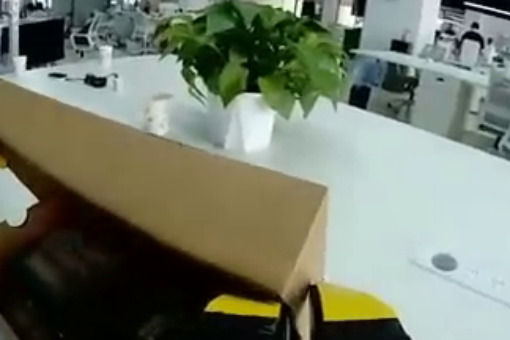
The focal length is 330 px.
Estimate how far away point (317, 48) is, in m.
0.610
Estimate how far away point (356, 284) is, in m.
0.359
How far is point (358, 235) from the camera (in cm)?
45.5
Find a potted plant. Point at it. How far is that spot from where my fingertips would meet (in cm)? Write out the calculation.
Where the fingertips would meet: at (327, 263), depth: about 12.8 cm
Potted plant: at (244, 76), depth: about 52.7 cm
Ahead = object depth - fingertip depth = 52.7 - 12.8 = 39.9 cm
Right of the fingertips: about -9.9 cm
Down from the fingertips: about -13.8 cm
Straight-line distance = sqrt(ahead^2 + right^2 + down^2) = sqrt(39.9^2 + (-9.9)^2 + (-13.8)^2) = 43.4 cm
